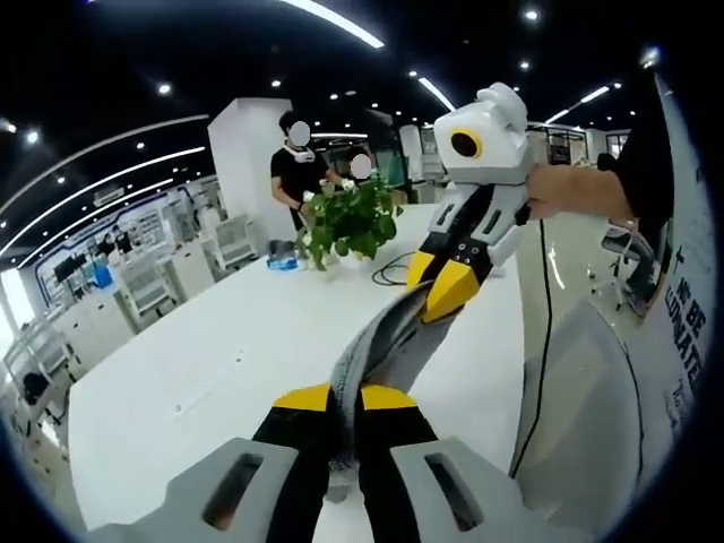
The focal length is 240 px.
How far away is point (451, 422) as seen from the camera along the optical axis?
296 millimetres

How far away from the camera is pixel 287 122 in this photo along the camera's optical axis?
60.08 inches

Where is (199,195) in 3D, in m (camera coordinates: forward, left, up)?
(5.077, 4.019, 2.083)

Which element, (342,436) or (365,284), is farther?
(365,284)

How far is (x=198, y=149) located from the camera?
153.36 inches

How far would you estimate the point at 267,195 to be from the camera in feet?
9.802

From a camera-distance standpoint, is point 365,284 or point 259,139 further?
point 259,139

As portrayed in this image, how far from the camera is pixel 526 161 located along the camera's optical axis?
0.138 meters

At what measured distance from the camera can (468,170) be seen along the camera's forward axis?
0.174 meters

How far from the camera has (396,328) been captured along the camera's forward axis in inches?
5.72

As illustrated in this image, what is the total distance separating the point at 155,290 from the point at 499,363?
2.782 meters

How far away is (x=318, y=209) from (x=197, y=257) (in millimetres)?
2174

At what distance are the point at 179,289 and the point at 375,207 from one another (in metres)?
2.505

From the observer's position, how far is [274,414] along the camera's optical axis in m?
0.075

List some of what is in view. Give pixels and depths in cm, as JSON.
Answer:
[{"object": "towel", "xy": [379, 339], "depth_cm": 13.6}, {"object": "table", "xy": [204, 362], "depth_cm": 51.1}]

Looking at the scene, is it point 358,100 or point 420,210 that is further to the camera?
point 358,100

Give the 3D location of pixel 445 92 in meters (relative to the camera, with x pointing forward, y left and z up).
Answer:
(3.442, -1.801, 3.595)

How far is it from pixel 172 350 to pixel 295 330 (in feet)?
1.420
